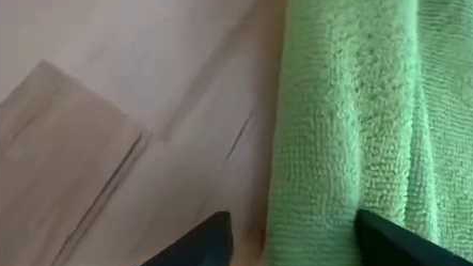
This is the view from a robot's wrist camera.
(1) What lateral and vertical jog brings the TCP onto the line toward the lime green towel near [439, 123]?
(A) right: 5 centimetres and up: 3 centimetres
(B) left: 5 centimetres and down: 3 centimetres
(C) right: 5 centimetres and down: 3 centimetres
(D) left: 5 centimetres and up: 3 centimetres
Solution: (A)
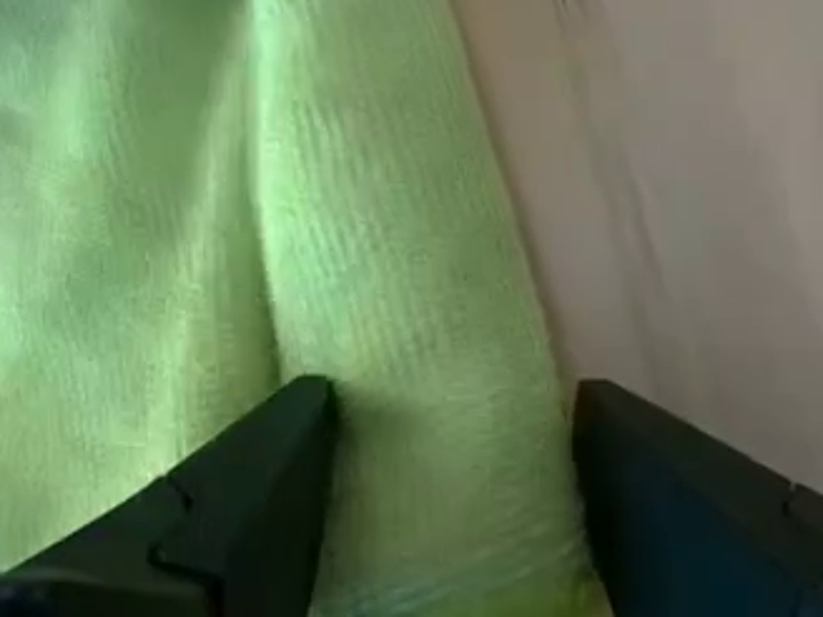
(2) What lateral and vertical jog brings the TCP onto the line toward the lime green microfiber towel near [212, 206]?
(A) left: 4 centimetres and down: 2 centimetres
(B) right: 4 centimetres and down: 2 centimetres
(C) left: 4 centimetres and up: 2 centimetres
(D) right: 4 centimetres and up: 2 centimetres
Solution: (C)
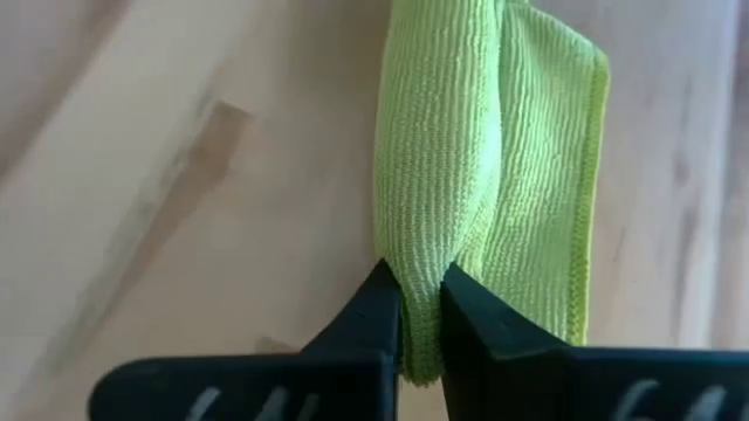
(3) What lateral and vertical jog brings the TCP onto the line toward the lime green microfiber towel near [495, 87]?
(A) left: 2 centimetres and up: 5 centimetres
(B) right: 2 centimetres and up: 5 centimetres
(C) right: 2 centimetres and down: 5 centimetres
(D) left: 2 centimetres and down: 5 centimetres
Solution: (B)
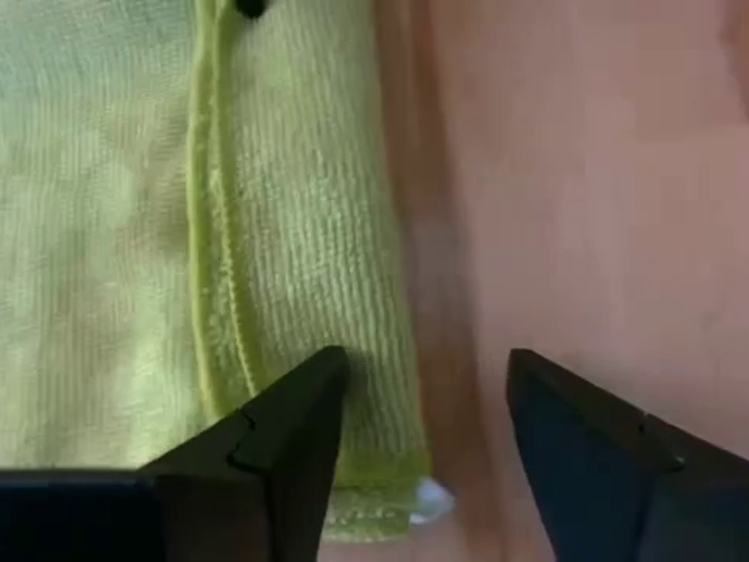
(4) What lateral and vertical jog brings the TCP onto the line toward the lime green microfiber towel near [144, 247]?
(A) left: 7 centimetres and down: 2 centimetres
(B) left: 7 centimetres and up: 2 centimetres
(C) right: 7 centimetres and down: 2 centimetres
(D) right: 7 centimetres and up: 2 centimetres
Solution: (B)
